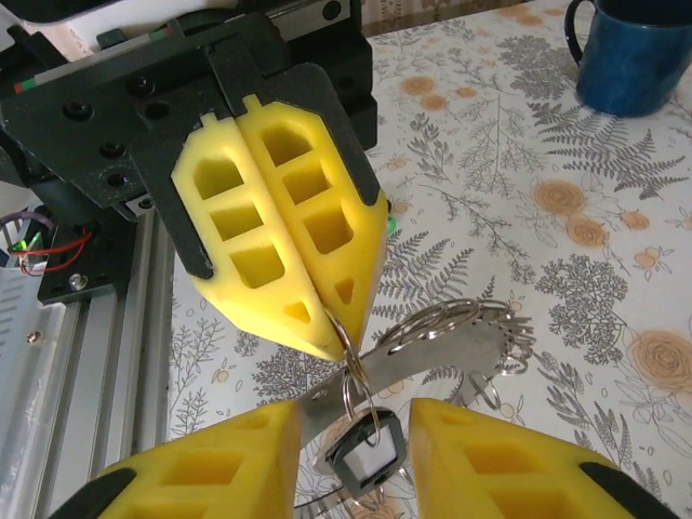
The distance between the camera and the spot at pixel <401, 39> comes out to fifty-five centimetres.
The estimated depth of the spot at pixel <554, 98> from the camera is forty-three centimetres.
The spot at pixel <463, 90> sits forty-six centimetres from the camera.
Of the spot at pixel <285, 297> and the spot at pixel <494, 197>, the camera is farther from the spot at pixel <494, 197>.
